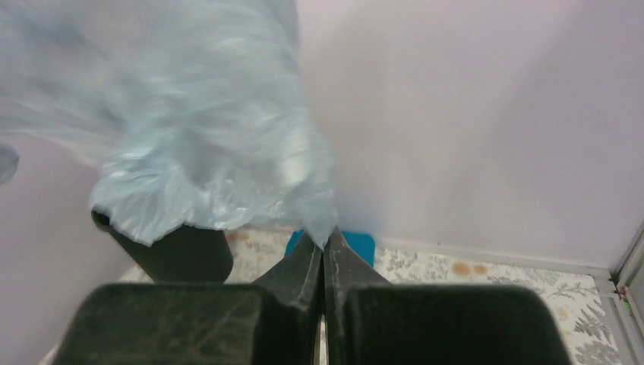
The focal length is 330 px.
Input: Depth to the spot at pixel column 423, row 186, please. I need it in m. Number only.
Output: 0.708
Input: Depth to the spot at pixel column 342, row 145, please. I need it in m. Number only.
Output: 0.704
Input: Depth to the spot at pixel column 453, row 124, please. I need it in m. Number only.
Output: 0.600
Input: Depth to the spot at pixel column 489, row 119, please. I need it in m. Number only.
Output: 0.572
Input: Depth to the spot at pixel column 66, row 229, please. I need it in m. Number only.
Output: 0.781
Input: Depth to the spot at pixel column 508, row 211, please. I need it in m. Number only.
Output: 0.681
